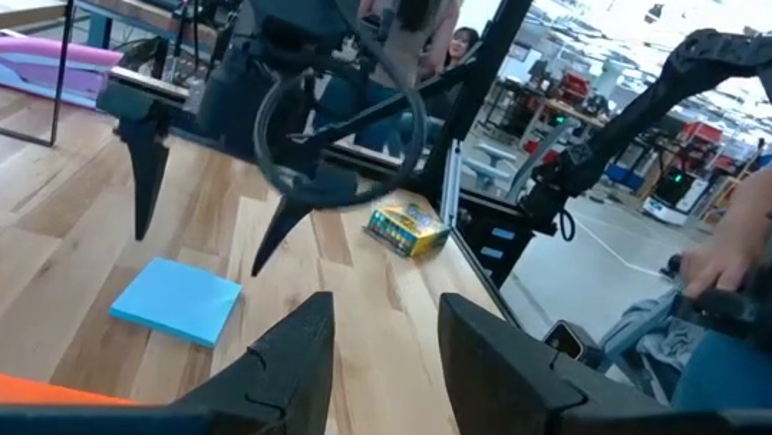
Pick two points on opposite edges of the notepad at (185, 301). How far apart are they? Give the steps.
Actual size ≈ 7.8 cm
Endpoints: (130, 283), (228, 316)
Size in pixels = √((228 - 130)² + (316 - 283)²) = 103 px
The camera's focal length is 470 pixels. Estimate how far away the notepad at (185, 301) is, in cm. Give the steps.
Distance from the camera = focal length · actual size / size in pixels = 470 · 7.8 / 103 = 35.6 cm
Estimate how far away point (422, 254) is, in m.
0.61
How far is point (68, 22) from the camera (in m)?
0.44
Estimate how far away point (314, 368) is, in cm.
7.4
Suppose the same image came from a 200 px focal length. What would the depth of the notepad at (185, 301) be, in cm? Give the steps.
Distance from the camera = focal length · actual size / size in pixels = 200 · 7.8 / 103 = 15.1 cm
